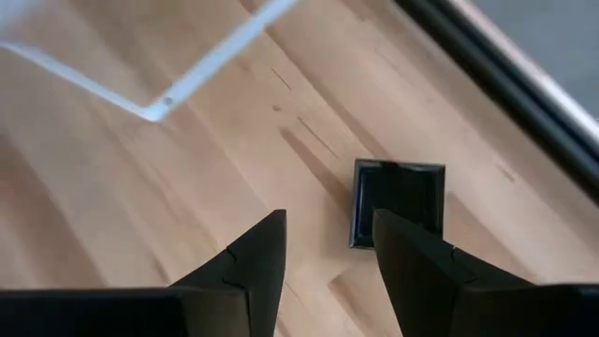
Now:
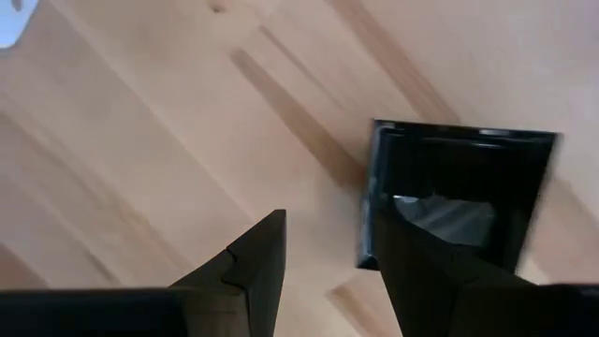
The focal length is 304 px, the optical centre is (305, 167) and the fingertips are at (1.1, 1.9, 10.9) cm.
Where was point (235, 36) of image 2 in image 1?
[284, 122]
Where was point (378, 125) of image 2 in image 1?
[357, 164]
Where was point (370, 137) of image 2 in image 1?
[353, 174]
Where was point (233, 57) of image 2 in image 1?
[282, 133]
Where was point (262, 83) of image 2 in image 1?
[296, 146]
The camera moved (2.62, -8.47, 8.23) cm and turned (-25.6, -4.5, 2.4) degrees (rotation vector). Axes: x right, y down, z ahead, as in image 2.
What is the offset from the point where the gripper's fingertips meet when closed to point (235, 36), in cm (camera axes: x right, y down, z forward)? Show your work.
Same point in image 1: (284, 122)
Lens distortion: small
With the camera's turn undone = (284, 122) rotated by (25.6, 4.5, -2.4) degrees = (301, -37)
Disparity in y = -37 - 36 = -73 px
Pixels from centre = -37 - 167 = -204 px
Depth = (focal length * move down - pixels from centre * move ahead) / disparity = (304 * (-8.47) - (-204) * 8.23) / (-73) = (-2574.88 - (-1678.92)) / (-73) = -895.96 / (-73) = 12.3 cm
Right of the camera = (x - centre x) * depth / focal length = (235 - 305) * 12.3 / 304 = -2.8 cm
Down from the camera = (y - centre y) * depth / focal length = (36 - 167) * 12.3 / 304 = -5.3 cm
Offset = (right, down, depth) - fingertips = (-2.8, -5.3, 12.3) - (1.1, 1.9, 10.9) = (-3.9, -7.2, 1.4) cm
Is that point where the fingertips would close? no
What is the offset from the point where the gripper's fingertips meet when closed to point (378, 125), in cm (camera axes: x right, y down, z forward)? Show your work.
Same point in image 1: (357, 164)
Lens distortion: small
With the camera's turn undone = (357, 164) rotated by (25.6, 4.5, -2.4) degrees = (387, 13)
Disparity in y = 13 - 125 = -112 px
Pixels from centre = 13 - 167 = -154 px
Depth = (focal length * move down - pixels from centre * move ahead) / disparity = (304 * (-8.47) - (-154) * 8.23) / (-112) = (-2574.88 - (-1267.42)) / (-112) = -1307.46 / (-112) = 11.7 cm
Right of the camera = (x - centre x) * depth / focal length = (378 - 305) * 11.7 / 304 = 2.8 cm
Down from the camera = (y - centre y) * depth / focal length = (125 - 167) * 11.7 / 304 = -1.6 cm
Offset = (right, down, depth) - fingertips = (2.8, -1.6, 11.7) - (1.1, 1.9, 10.9) = (1.7, -3.5, 0.8) cm
Is that point where the fingertips would close? no
